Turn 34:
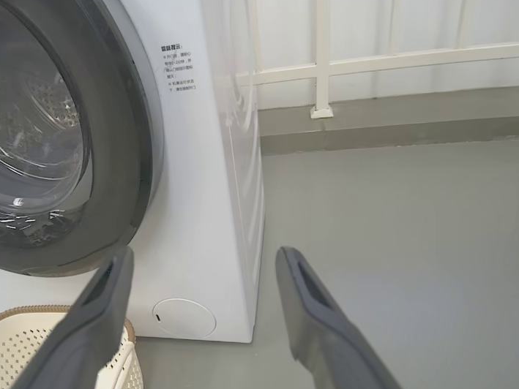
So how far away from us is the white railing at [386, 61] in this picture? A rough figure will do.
112 cm.
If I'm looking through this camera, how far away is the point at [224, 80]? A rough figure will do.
39 cm.
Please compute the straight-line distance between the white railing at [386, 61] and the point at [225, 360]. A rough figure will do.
94 cm.
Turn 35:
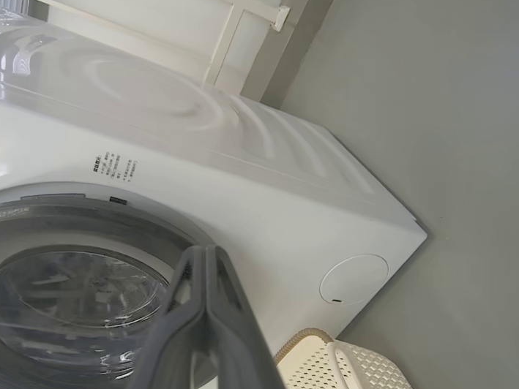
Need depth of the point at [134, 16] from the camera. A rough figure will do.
98 cm.
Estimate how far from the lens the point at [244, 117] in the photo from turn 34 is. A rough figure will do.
52 cm.
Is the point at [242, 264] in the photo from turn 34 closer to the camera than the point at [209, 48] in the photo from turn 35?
Yes.
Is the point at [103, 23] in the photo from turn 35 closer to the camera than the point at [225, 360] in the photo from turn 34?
No.
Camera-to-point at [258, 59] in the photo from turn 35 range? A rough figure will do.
115 cm.
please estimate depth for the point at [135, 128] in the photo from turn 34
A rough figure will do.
33 cm.
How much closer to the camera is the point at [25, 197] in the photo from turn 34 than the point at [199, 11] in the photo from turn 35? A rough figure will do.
58 cm.
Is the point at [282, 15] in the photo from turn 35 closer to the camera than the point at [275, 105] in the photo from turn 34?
Yes.
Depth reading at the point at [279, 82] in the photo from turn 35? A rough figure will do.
108 cm.
